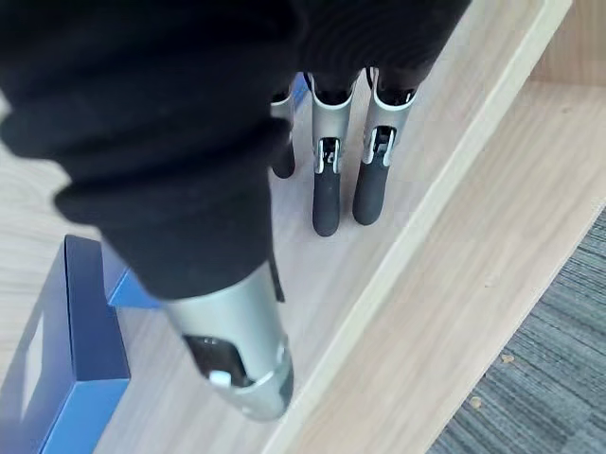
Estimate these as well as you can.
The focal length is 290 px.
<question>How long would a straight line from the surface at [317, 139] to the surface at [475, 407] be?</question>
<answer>approx. 0.521 m</answer>
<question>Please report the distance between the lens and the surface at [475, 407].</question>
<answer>approx. 0.445 m</answer>
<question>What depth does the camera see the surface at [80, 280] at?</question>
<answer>approx. 0.281 m</answer>
